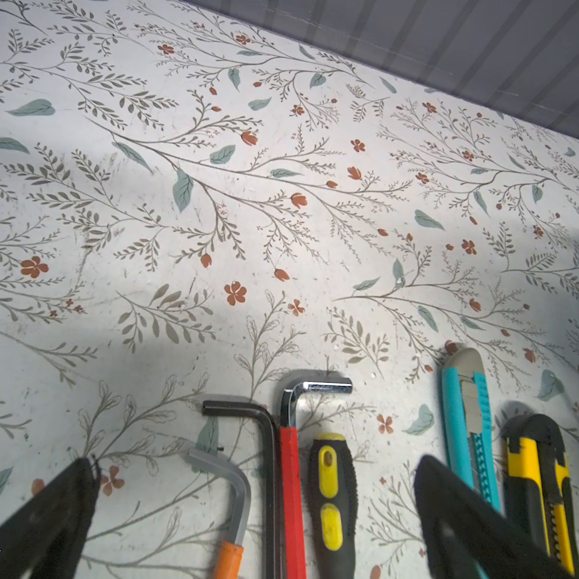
Going left to right through the image, is the teal knife near x=467, y=416 the first of the teal knife near x=467, y=416 and the yellow-black screwdriver near x=332, y=496 you would count? no
To slip past the teal knife near x=467, y=416 without contact, should the gripper travel along the left or right part of the frame? left
